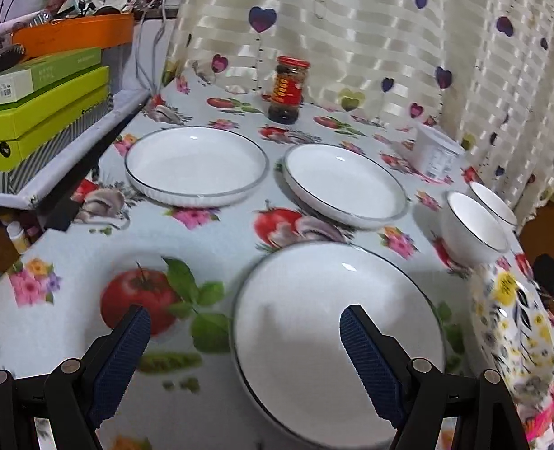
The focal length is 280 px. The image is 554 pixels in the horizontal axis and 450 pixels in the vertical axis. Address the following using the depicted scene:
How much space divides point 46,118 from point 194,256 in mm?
316

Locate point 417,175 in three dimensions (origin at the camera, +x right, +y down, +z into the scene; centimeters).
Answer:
(29.5, -10.3, 52.0)

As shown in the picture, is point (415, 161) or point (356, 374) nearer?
point (356, 374)

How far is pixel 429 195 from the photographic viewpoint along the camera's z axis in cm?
46.0

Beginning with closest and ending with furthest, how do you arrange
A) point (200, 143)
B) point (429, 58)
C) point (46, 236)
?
point (46, 236)
point (200, 143)
point (429, 58)

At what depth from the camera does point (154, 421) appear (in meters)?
0.134

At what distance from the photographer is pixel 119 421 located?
0.125m

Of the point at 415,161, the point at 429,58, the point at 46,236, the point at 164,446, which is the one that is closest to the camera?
the point at 164,446

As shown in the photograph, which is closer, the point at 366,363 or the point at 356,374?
the point at 366,363

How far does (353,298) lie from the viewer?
23.9 centimetres

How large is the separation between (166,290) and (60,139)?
1.076 ft

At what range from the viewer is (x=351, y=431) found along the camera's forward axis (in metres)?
0.145

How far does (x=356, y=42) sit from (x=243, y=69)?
0.292 m

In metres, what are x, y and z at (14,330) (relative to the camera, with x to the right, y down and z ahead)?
(-0.204, 0.083, 0.133)

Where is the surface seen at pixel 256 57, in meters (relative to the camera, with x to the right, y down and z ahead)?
(-0.038, -0.405, 0.583)

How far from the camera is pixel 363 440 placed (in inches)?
5.21

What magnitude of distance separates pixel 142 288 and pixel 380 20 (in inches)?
29.19

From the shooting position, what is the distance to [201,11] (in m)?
0.494

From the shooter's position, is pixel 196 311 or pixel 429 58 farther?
pixel 429 58

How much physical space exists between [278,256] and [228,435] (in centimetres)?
14.2

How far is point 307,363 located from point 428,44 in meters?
0.795

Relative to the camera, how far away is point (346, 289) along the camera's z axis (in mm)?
243

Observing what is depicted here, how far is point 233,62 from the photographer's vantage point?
1.943 feet
